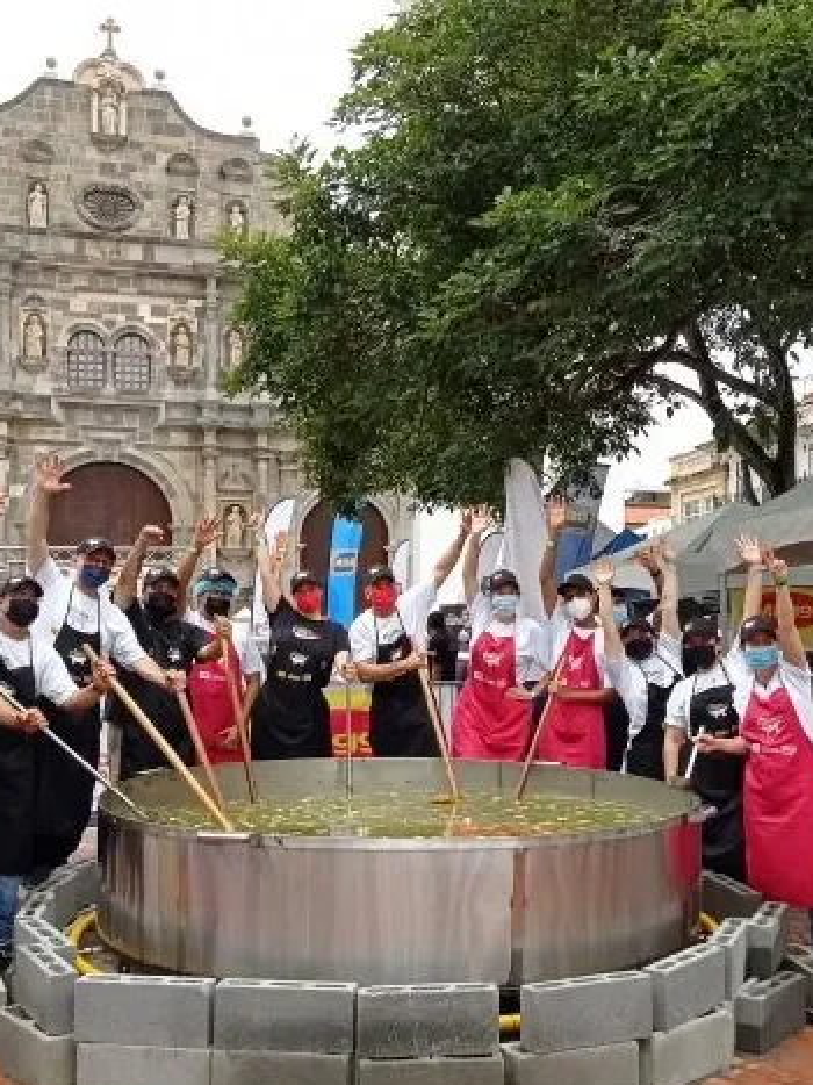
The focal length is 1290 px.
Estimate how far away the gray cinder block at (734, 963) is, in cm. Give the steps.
Edge pixels: (726, 918), (732, 998)
Physical size ~ 32.1 cm
Apparent size = sqrt((732 - 726)**2 + (998 - 918)**2) = 80 px
Depth = focal length * physical size / apparent size = 1290 * 32.1 / 80 = 517.6 cm
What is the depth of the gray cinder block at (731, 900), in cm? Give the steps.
Edge pixels: (699, 900), (764, 900)
Physical size ~ 30.9 cm
Apparent size = 764 - 699 = 65 px
Depth = focal length * physical size / apparent size = 1290 * 30.9 / 65 = 613.2 cm
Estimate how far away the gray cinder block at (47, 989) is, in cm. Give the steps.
Edge pixels: (43, 946), (43, 1031)
Physical size ~ 31.2 cm
Apparent size = 1031 - 946 = 85 px
Depth = focal length * physical size / apparent size = 1290 * 31.2 / 85 = 473.5 cm
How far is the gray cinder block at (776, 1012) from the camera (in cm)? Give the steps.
Edge pixels: (776, 972), (776, 1047)
Physical size ~ 29.8 cm
Apparent size = 1047 - 972 = 75 px
Depth = focal length * physical size / apparent size = 1290 * 29.8 / 75 = 512.6 cm
